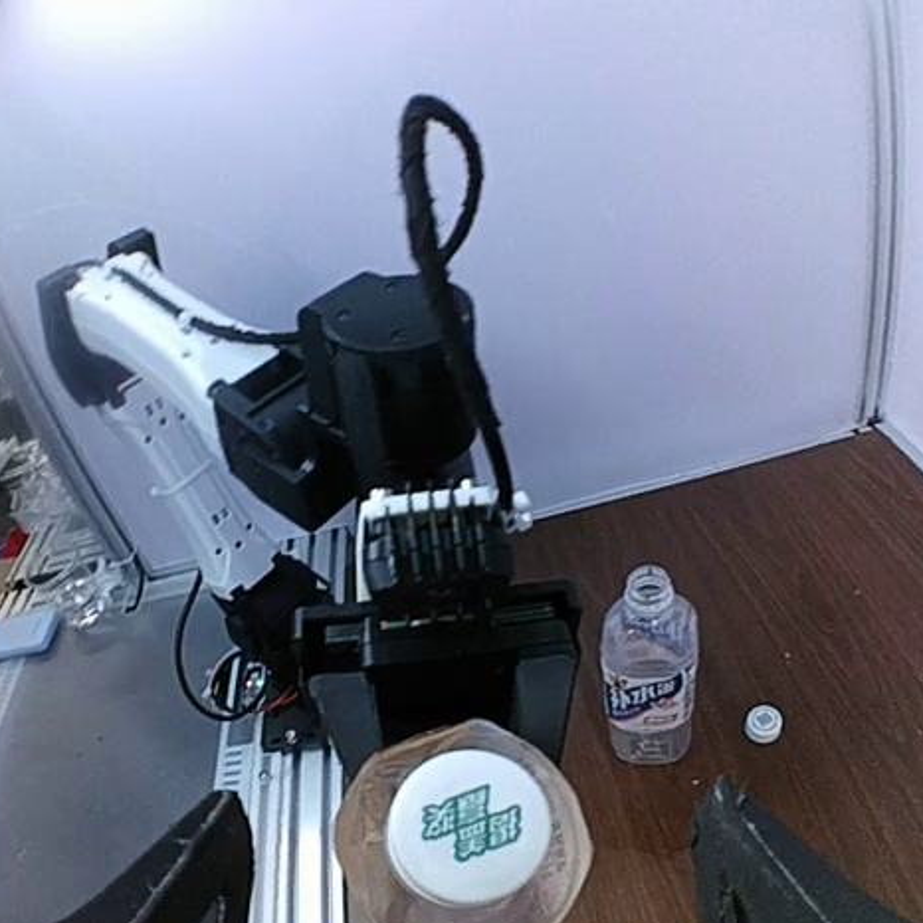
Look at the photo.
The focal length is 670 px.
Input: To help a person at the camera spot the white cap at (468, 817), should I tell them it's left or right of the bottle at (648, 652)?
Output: left
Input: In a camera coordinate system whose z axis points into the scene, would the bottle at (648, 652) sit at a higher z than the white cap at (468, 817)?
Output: yes
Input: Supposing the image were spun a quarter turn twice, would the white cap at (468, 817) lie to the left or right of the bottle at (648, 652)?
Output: right
